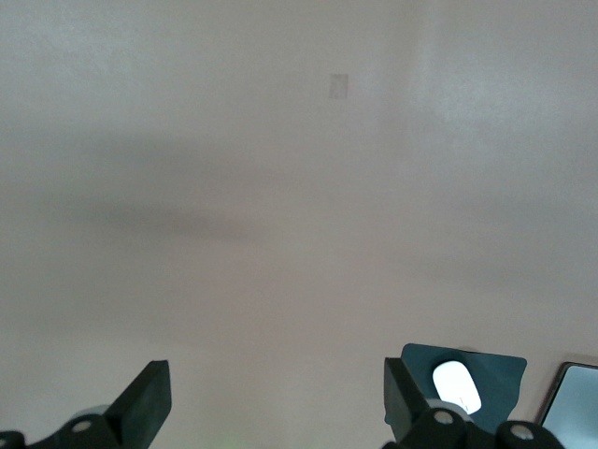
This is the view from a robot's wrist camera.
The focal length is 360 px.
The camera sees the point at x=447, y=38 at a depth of 440mm.
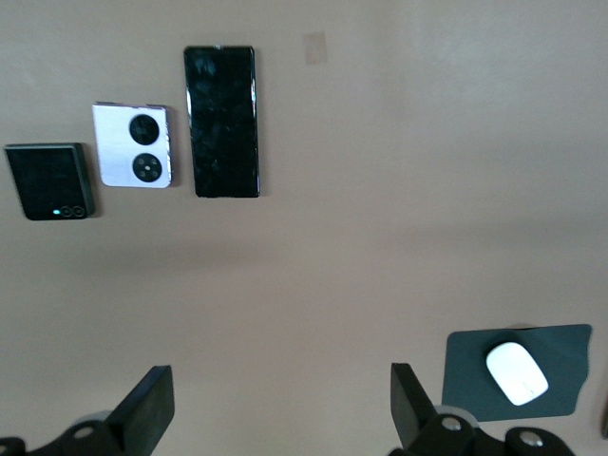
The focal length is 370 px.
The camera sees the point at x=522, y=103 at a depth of 405mm.
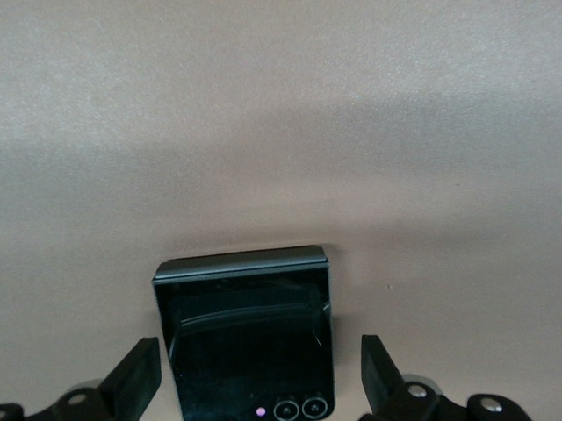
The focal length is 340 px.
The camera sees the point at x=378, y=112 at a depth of 139mm.
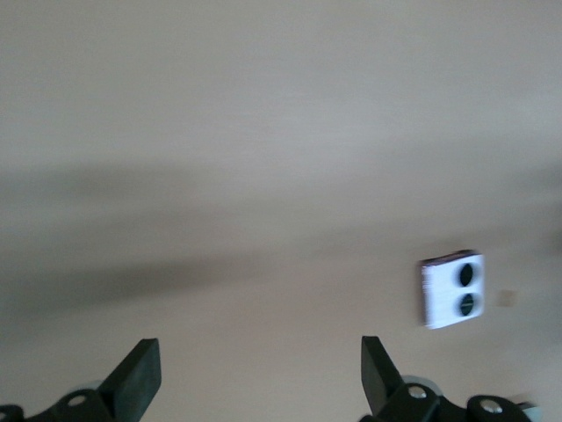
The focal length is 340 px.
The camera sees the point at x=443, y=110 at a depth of 377mm.
